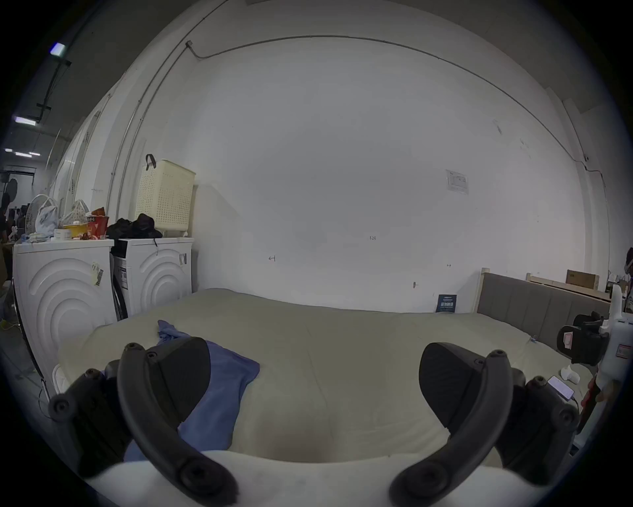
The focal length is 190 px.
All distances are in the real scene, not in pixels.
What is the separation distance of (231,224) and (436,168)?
5.070 feet

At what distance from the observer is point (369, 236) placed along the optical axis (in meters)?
1.168

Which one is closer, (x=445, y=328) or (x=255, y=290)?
(x=445, y=328)

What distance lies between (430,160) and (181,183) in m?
1.797

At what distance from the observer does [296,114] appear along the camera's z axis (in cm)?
115.4

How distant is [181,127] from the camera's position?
4.035ft

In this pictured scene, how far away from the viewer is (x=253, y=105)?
117.3 centimetres

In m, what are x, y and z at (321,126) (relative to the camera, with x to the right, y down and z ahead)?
(0.034, -0.924, 1.148)

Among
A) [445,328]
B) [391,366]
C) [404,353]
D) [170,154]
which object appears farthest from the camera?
[170,154]

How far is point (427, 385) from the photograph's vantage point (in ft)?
0.227

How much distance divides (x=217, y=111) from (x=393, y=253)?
189.0 centimetres

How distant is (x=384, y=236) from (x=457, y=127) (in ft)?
4.073

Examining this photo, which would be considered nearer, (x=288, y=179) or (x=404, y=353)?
(x=404, y=353)

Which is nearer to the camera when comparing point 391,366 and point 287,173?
point 391,366

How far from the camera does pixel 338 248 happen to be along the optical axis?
1.186m

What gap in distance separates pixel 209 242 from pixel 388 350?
1335 millimetres

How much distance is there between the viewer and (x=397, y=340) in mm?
720

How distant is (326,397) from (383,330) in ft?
1.739

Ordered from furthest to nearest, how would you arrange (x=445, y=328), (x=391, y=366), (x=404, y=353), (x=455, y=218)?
(x=455, y=218) > (x=445, y=328) > (x=404, y=353) > (x=391, y=366)

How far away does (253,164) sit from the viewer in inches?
47.17

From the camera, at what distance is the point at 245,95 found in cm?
117.1

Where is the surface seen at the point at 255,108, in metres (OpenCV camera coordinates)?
(-0.501, -1.189, 1.173)

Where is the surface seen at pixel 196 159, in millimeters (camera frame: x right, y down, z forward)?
(-1016, -795, 1233)
